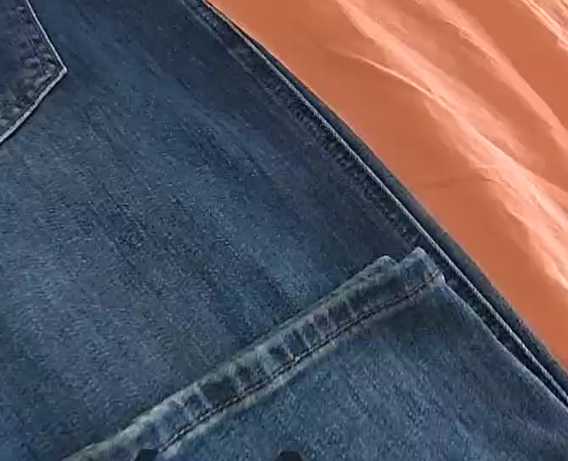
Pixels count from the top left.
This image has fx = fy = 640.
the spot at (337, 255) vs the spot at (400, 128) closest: spot at (337, 255)
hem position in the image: (274, 354)
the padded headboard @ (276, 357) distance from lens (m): Not in view.
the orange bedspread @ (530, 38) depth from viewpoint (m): 0.434
